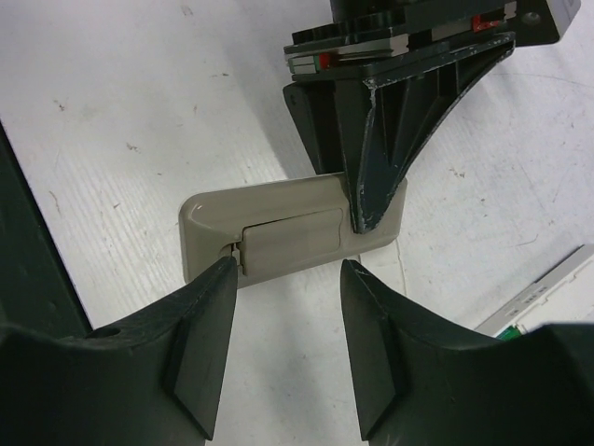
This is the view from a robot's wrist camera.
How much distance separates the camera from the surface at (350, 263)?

5.4 inches

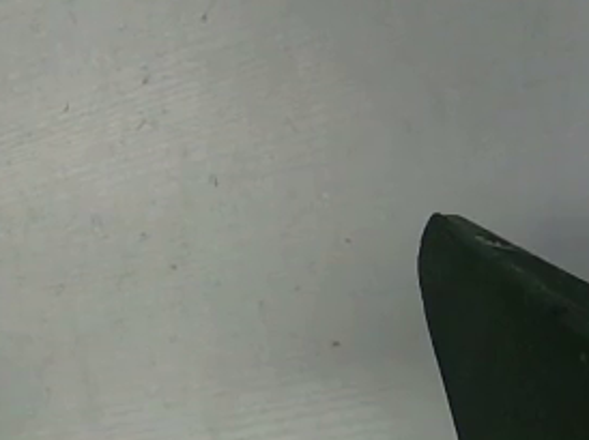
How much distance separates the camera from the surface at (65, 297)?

14.0 inches

